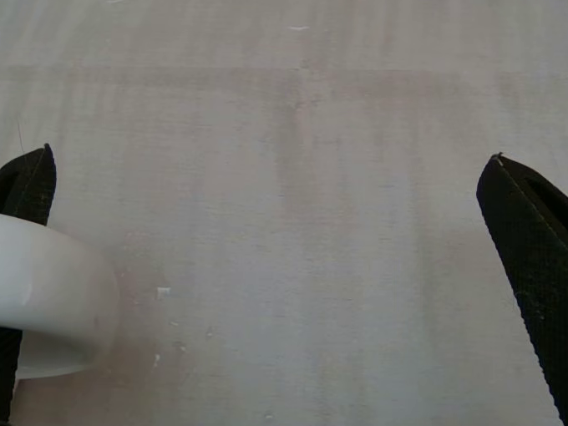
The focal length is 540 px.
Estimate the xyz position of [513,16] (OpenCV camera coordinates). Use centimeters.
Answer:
(7.8, -6.8, 18.9)

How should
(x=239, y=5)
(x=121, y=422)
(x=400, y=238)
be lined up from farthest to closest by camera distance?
(x=239, y=5) > (x=400, y=238) > (x=121, y=422)

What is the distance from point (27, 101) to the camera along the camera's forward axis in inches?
6.81

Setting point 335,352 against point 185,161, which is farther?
point 185,161

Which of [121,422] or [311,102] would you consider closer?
[121,422]

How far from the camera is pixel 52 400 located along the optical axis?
0.137 metres

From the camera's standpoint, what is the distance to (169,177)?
0.163 m

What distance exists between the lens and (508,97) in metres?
0.175

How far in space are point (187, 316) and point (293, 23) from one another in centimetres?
10.8

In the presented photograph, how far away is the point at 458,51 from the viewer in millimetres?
183

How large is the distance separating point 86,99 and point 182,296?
0.077 metres

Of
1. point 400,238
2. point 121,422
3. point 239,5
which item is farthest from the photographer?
point 239,5

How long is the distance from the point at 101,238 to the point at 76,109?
48mm

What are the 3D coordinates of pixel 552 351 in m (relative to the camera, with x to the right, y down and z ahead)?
(0.045, 0.023, 0.096)

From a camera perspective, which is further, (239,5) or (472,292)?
(239,5)

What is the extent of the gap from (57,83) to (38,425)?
0.357ft

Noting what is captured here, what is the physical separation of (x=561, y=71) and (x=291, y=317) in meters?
0.119

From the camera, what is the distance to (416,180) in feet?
0.535

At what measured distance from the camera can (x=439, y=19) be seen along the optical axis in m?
0.188

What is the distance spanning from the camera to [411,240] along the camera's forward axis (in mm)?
155

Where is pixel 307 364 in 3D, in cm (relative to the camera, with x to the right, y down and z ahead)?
(0.6, 3.9, 14.1)

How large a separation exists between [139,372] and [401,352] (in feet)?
0.224

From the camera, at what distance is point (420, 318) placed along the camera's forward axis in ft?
0.480
